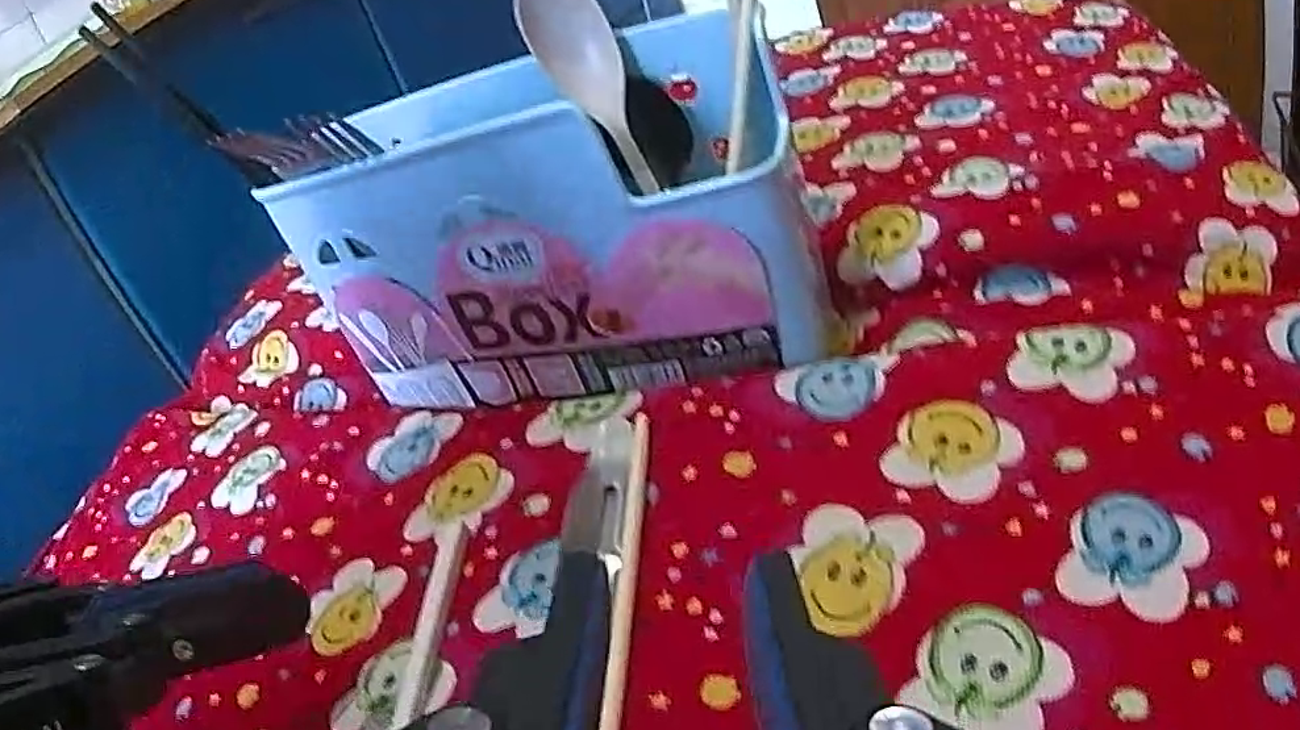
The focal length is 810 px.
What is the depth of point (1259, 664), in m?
0.14
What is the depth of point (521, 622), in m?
0.22
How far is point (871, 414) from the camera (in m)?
0.23
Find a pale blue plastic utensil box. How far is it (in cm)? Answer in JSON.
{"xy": [488, 263], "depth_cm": 26.0}
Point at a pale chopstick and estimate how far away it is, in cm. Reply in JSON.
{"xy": [642, 430], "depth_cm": 25.6}
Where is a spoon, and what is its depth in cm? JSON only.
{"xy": [562, 20], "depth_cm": 25.5}
